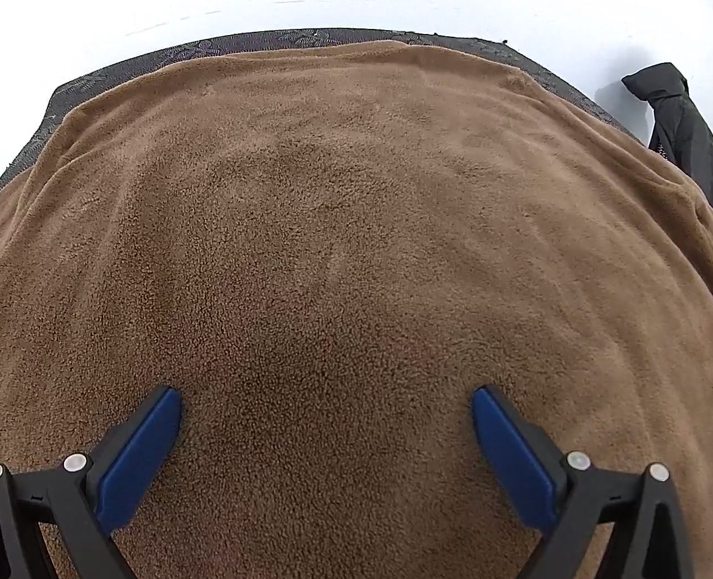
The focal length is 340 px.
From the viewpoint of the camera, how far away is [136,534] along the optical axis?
0.07 m

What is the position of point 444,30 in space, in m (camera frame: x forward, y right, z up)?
(0.456, 0.164, 0.446)

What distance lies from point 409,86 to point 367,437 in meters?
0.27

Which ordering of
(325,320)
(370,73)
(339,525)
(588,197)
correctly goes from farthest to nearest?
(370,73) → (588,197) → (325,320) → (339,525)

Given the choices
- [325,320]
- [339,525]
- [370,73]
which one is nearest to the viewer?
[339,525]

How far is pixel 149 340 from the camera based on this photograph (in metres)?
0.11

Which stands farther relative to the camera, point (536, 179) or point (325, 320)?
point (536, 179)

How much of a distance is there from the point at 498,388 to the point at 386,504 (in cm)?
5.1

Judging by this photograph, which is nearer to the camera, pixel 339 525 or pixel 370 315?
pixel 339 525

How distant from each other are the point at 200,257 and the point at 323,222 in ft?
0.18

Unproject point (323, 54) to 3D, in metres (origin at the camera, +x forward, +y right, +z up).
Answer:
(0.269, -0.027, 0.223)

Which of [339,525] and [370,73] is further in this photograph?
[370,73]

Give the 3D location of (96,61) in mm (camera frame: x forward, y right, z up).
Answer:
(318, -385, 352)

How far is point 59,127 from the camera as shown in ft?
0.57

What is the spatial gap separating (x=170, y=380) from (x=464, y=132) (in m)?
0.22

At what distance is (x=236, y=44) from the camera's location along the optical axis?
338 mm

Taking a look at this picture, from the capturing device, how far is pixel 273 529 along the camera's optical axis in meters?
0.08

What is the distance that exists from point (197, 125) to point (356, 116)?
10.8cm

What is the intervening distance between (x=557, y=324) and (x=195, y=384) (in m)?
0.14

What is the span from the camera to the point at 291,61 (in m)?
0.26

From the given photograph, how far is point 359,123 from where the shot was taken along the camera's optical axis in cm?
20.1

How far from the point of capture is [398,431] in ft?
0.32

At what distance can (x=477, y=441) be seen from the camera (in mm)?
97
